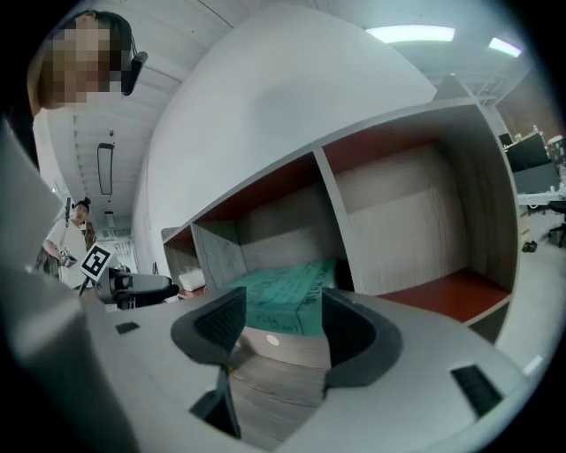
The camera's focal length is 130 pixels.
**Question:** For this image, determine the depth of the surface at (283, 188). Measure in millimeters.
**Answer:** Close to 249 mm.

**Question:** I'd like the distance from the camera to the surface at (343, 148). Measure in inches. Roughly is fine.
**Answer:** Maybe 6 in.

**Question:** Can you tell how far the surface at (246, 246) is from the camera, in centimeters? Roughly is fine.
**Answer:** Its depth is about 37 cm.

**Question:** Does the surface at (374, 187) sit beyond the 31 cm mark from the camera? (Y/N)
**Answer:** N

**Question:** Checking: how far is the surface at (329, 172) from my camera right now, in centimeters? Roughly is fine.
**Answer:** That's 14 cm.

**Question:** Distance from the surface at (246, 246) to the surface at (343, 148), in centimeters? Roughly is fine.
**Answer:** Roughly 33 cm in a straight line.

